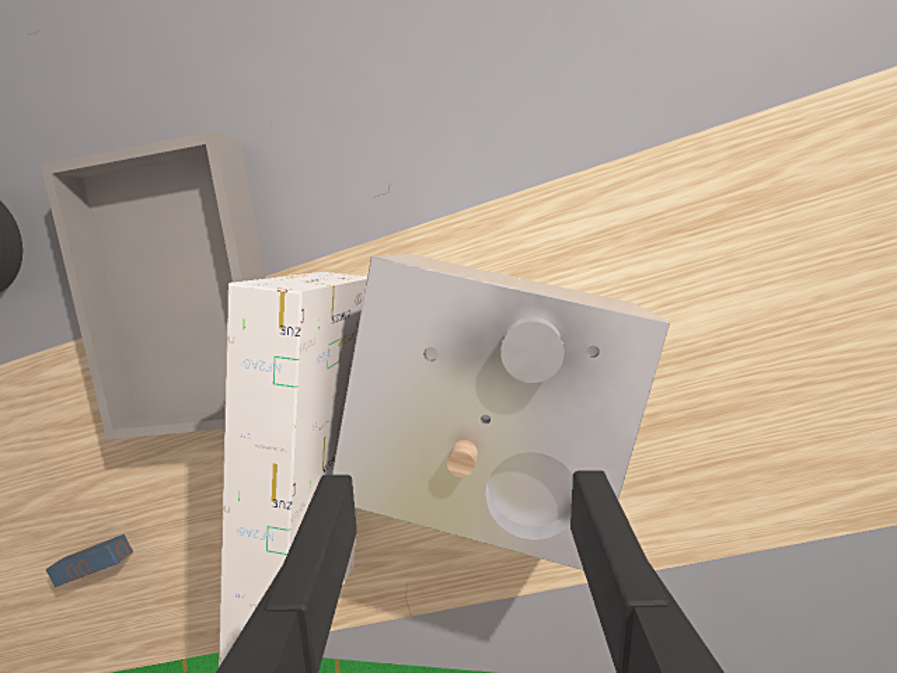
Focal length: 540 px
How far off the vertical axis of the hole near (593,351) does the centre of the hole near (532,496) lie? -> 0.07 metres
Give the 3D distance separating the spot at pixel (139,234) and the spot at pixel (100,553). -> 0.20 metres
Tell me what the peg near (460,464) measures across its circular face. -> 0.01 metres
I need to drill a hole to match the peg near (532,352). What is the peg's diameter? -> 0.02 metres
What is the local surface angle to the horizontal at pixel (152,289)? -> 0°
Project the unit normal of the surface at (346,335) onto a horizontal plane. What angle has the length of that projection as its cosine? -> 0°
